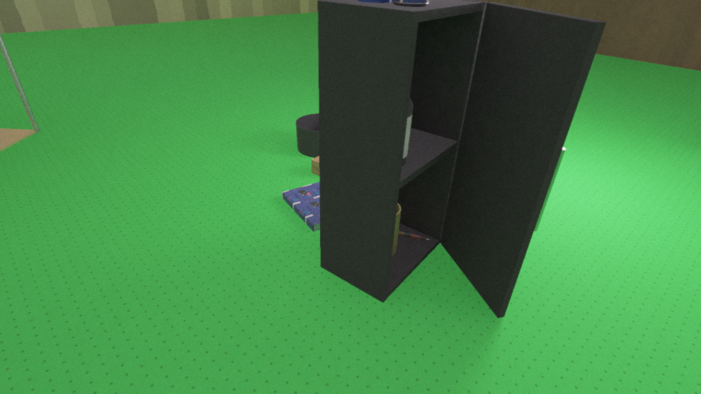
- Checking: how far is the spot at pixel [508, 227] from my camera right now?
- 66.2 cm
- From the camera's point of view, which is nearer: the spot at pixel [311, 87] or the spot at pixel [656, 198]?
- The spot at pixel [656, 198]
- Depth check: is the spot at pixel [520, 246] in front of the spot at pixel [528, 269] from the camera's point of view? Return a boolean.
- True
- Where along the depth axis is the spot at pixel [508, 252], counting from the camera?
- 67.0 cm
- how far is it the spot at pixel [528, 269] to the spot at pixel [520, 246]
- 24.9 cm
